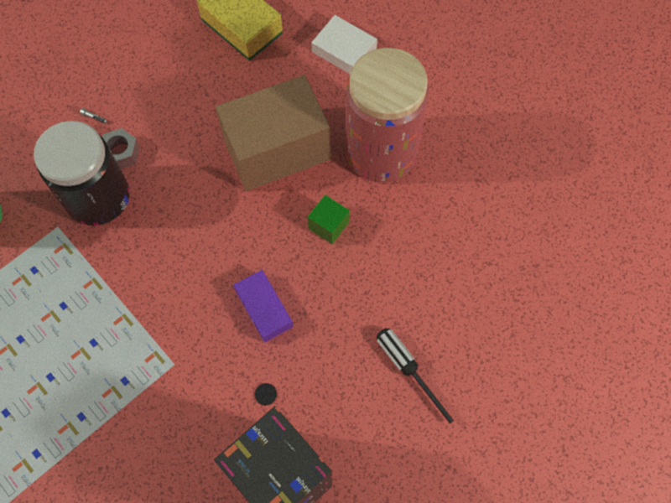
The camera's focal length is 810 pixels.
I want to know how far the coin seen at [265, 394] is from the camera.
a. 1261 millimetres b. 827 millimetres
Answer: b.
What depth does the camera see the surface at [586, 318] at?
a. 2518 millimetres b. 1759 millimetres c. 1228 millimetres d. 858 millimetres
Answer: d.
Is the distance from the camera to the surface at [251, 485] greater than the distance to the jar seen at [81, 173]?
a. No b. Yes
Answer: a.
